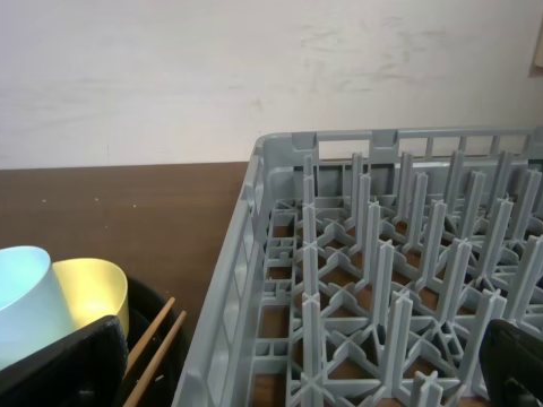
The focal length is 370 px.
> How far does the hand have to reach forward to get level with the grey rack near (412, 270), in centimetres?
22.5cm.
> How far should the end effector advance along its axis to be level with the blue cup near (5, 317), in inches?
3.9in.
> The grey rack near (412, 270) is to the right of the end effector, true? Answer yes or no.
Yes.
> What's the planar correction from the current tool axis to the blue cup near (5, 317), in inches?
Left: 7.1in / down: 3.4in.
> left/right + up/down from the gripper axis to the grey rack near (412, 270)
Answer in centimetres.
Right: 11.0cm / down: 13.7cm.
